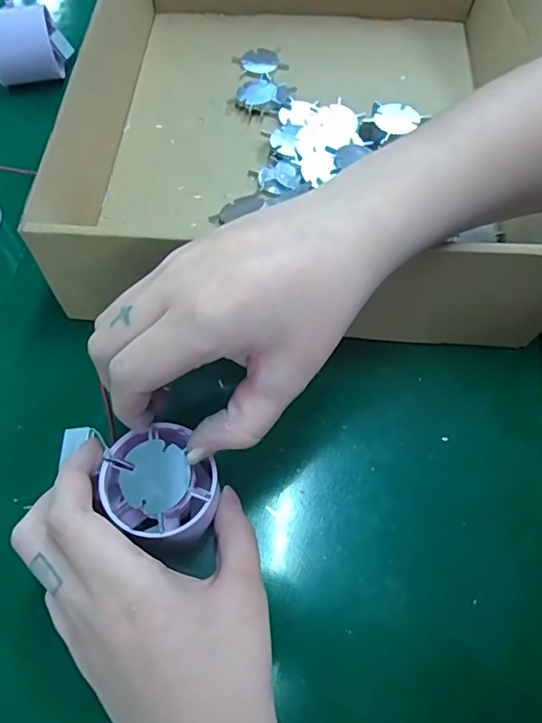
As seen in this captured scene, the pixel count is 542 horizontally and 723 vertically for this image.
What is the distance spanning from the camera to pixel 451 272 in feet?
0.915

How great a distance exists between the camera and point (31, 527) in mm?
214

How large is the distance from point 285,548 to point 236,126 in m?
0.329

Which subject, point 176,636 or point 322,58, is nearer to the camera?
point 176,636

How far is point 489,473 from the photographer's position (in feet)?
0.956

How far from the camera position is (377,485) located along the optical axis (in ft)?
0.939

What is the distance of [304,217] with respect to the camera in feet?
0.703

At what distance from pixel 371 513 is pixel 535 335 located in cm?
15.0

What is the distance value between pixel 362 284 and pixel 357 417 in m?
0.111

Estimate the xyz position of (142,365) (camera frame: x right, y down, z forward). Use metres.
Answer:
(-0.050, 0.002, 0.199)

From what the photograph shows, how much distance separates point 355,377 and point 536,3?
0.310 meters

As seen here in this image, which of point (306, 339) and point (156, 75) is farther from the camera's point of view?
point (156, 75)

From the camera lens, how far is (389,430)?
11.93 inches

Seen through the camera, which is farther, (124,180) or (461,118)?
(124,180)

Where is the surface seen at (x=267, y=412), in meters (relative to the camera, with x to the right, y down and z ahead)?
(-0.002, 0.022, 0.216)

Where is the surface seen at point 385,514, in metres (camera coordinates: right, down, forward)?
(0.061, 0.083, 0.279)

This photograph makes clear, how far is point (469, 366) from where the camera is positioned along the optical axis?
0.328m

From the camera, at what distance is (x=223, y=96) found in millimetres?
437

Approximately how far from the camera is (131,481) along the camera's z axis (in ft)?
0.751

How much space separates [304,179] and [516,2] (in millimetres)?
222

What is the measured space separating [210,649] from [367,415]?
159mm

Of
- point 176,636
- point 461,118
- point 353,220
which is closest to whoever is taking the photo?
point 176,636

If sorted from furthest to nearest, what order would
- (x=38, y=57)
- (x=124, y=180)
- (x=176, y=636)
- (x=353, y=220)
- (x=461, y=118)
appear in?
(x=38, y=57), (x=124, y=180), (x=461, y=118), (x=353, y=220), (x=176, y=636)
